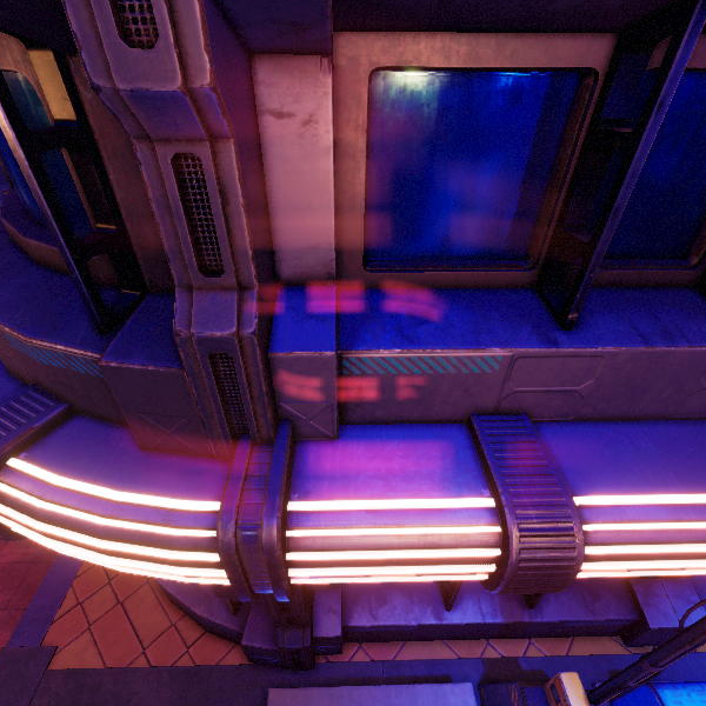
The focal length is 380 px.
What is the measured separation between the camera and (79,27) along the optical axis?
115 centimetres

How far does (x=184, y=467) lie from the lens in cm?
241

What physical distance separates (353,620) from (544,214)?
5479mm

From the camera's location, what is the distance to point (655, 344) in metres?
2.40

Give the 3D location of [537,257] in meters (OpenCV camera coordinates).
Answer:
(1.27, -0.67, 2.62)

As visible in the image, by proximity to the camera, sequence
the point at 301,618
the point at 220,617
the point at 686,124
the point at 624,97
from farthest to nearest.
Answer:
the point at 220,617
the point at 301,618
the point at 686,124
the point at 624,97

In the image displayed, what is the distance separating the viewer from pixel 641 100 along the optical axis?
2.17 metres

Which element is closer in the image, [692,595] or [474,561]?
[474,561]

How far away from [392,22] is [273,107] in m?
0.67

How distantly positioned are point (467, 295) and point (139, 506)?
2463 millimetres

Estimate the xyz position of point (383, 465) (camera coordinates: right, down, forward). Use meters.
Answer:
(0.19, 0.72, 2.44)

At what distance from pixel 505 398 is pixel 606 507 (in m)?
0.83

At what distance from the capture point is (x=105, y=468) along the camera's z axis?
239 centimetres

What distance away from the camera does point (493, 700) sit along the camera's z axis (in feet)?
15.8

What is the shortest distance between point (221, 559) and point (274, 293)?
1514mm

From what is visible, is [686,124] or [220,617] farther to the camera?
[220,617]

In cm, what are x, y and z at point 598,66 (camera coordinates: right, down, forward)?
(125, -147, 193)

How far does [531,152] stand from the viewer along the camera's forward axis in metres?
2.32

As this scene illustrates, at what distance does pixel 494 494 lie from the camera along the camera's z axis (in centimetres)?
227

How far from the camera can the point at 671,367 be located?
8.13 ft

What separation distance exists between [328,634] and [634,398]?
4735 millimetres

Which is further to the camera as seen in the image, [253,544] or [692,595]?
[692,595]

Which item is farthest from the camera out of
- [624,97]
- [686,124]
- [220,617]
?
[220,617]
